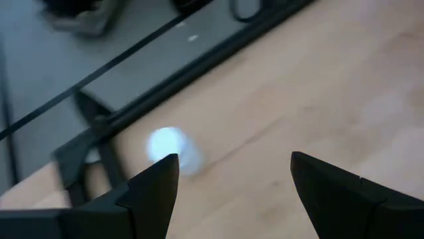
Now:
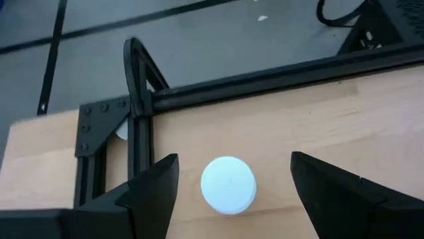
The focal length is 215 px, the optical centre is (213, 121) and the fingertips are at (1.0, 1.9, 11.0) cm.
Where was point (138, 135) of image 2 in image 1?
[106, 155]
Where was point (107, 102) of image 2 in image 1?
[73, 141]
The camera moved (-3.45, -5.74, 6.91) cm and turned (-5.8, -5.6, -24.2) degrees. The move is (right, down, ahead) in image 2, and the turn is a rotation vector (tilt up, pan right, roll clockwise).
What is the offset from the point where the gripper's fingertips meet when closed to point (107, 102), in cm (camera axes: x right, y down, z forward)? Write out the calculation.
In image 1: (73, 141)
Lens distortion: small
Without the rotation = (73, 141) rotated by (5.8, 5.6, 24.2) degrees = (108, 67)
Disparity in y = 67 - 102 = -35 px
Pixels from centre = 67 - 121 = -54 px
Depth = (focal length * move down - pixels from centre * move ahead) / disparity = (215 * (-5.74) - (-54) * 6.91) / (-35) = (-1234.1 - (-373.14)) / (-35) = -860.96 / (-35) = 24.6 cm
Right of the camera = (x - centre x) * depth / focal length = (107 - 213) * 24.6 / 215 = -12.1 cm
Down from the camera = (y - centre y) * depth / focal length = (102 - 121) * 24.6 / 215 = -2.2 cm
From the fingertips = (right, down, depth) - fingertips = (-12.1, -2.2, 24.6) - (1.0, 1.9, 11.0) = (-13.1, -4.1, 13.6) cm
Between the fingers? no
